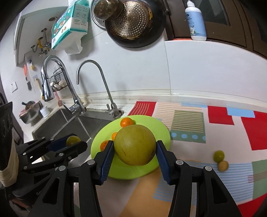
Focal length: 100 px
Say the depth of the large yellow-green fruit at x=134, y=145. [mm] A rough figure will do. Leave out the unit.
97
The large yellow-green fruit at x=134, y=145: how wide (mm)? A rough figure will do. Leave out the unit.
45
From where the camera stands, is the patterned mat at x=217, y=126 or the small green fruit at x=218, y=155 closer?
small green fruit
The small green fruit at x=218, y=155 from the patterned mat at x=217, y=126, distance (mm)? A rough figure will do. Leave out the unit.
125
